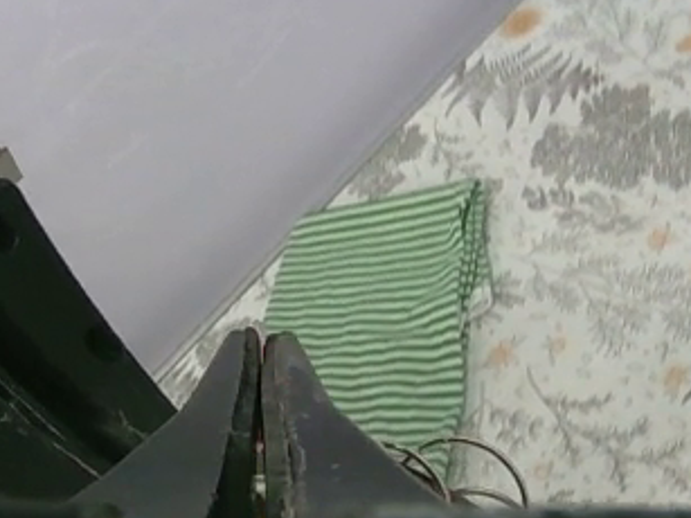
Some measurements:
<question>For this image, is the camera closer to pixel x=642, y=365 or not, when compared with pixel x=487, y=264?
1) No
2) Yes</question>
<answer>2) Yes</answer>
<question>closest to cam between pixel x=428, y=228 and pixel x=331, y=471?
1) pixel x=331, y=471
2) pixel x=428, y=228</question>
<answer>1) pixel x=331, y=471</answer>
<question>pixel x=656, y=199 further than 100 centimetres from cam
1) No
2) Yes</question>
<answer>1) No</answer>
<question>How far from the camera would you say pixel x=678, y=469 is?
1) 25.3 centimetres
2) 6.4 centimetres
3) 12.7 centimetres
4) 50.4 centimetres</question>
<answer>4) 50.4 centimetres</answer>
<question>depth of pixel x=476, y=284
1) 31.2 centimetres
2) 14.9 centimetres
3) 65.3 centimetres</question>
<answer>3) 65.3 centimetres</answer>
<question>Can you estimate how far pixel x=476, y=284 is from pixel x=428, y=228?
1) 3.6 centimetres
2) 2.0 centimetres
3) 6.7 centimetres</question>
<answer>3) 6.7 centimetres</answer>
<question>If I drew a straight line from pixel x=487, y=264 to pixel x=331, y=471, how long would it be?
1) 16.9 centimetres
2) 109.7 centimetres
3) 31.5 centimetres
4) 58.8 centimetres</question>
<answer>4) 58.8 centimetres</answer>
